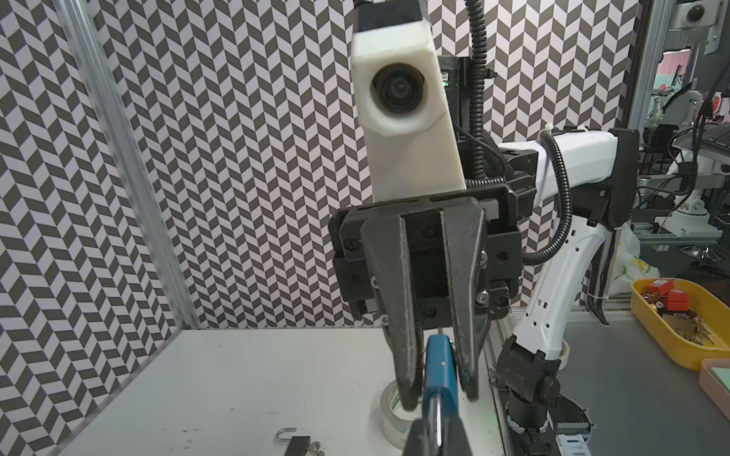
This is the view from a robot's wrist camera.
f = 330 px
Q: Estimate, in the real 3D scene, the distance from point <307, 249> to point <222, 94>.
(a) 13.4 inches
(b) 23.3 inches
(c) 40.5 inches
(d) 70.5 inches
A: (a)
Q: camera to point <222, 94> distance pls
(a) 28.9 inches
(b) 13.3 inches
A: (a)
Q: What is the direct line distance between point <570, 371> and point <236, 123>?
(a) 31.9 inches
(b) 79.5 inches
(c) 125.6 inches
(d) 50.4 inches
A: (a)
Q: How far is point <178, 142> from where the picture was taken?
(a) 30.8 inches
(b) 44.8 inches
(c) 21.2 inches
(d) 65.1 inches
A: (a)
